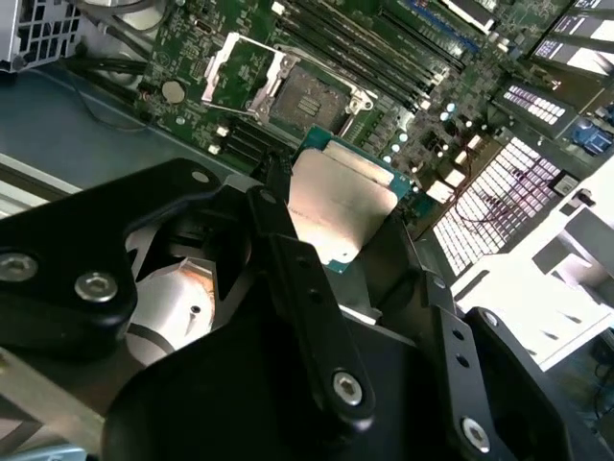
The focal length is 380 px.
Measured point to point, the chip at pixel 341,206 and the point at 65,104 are 29 centimetres apart.
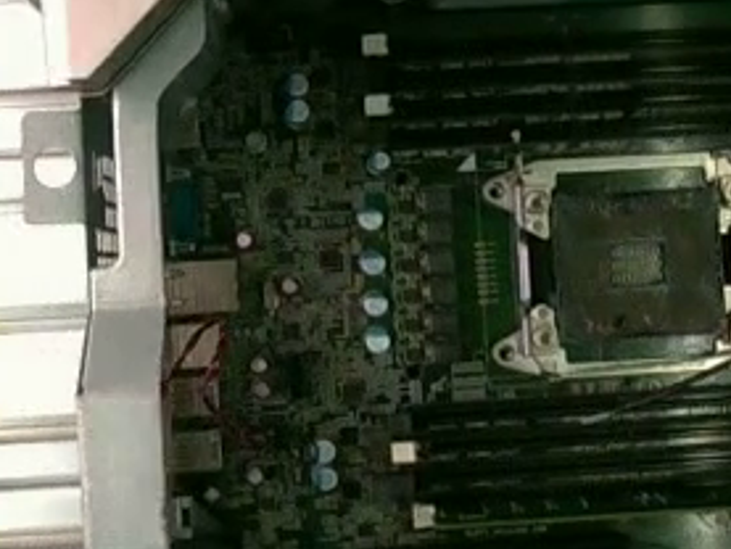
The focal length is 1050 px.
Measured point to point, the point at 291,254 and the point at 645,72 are 14 centimetres apart.
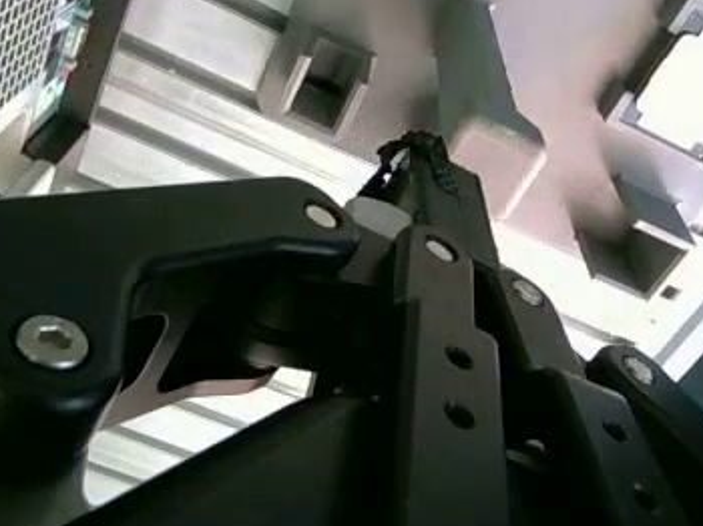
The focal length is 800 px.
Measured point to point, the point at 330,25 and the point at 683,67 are 15 centimetres apart.
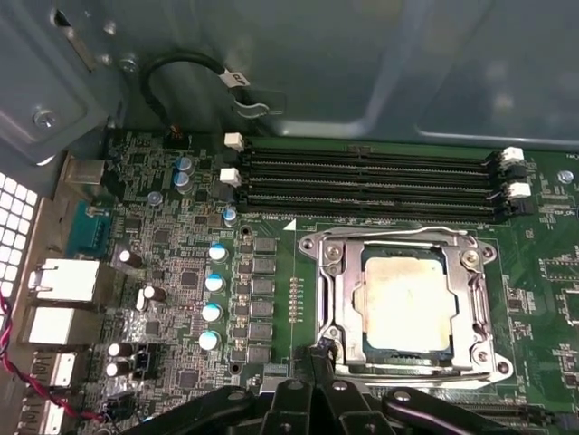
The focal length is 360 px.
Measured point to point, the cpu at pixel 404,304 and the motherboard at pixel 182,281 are 11 centimetres apart.
